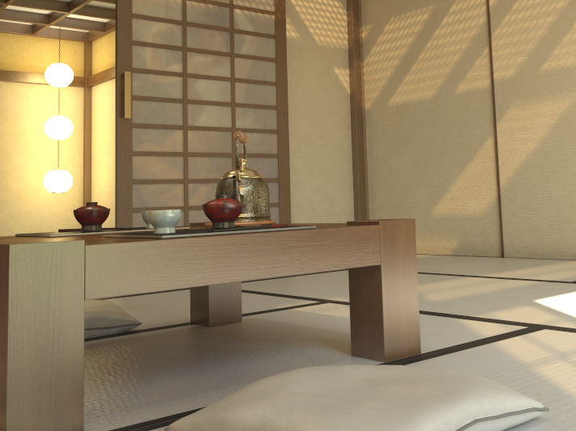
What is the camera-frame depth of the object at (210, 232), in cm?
172.2
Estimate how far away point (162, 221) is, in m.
1.615
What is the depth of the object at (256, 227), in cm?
166.6
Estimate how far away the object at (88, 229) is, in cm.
220.7
